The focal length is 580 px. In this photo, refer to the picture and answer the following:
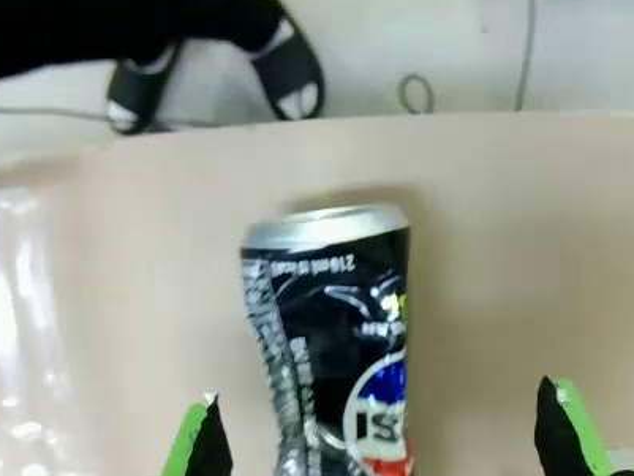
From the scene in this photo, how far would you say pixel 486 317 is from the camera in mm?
182

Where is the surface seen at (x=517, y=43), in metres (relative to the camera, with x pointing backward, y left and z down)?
(-0.892, -0.331, -0.331)

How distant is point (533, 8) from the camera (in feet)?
2.924

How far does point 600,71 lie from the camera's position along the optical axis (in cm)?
86.9

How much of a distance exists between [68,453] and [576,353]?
213mm

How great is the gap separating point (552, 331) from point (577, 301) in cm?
1.3

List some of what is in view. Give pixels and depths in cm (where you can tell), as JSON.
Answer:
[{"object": "dark can", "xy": [328, 388]}, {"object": "table", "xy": [611, 245], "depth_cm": 16.7}]

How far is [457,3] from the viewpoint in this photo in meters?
0.917

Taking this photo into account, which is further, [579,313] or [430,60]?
[430,60]

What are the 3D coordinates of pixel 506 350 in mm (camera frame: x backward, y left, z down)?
(-181, -63, 37)

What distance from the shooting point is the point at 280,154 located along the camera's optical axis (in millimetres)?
187

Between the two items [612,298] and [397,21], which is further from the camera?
[397,21]

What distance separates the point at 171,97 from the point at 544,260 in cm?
90.1

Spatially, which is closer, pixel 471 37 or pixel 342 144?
pixel 342 144

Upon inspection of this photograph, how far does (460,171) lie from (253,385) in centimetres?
10.7

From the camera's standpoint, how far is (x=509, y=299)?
0.588 ft

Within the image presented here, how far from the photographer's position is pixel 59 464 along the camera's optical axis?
23.0 centimetres

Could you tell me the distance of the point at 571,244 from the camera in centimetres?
17.1
